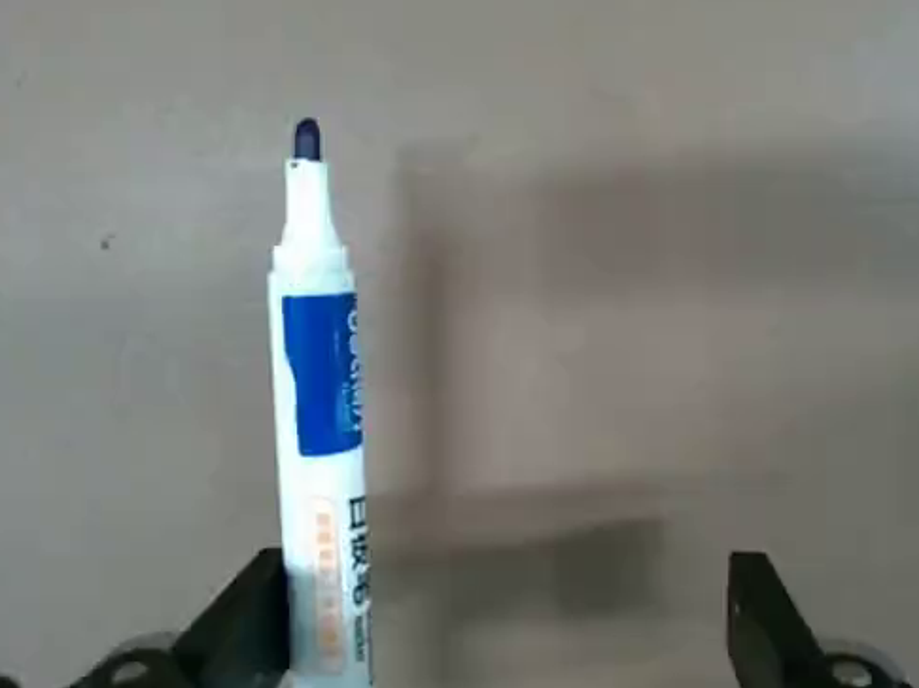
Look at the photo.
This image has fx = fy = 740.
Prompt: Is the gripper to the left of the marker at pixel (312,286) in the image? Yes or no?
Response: no

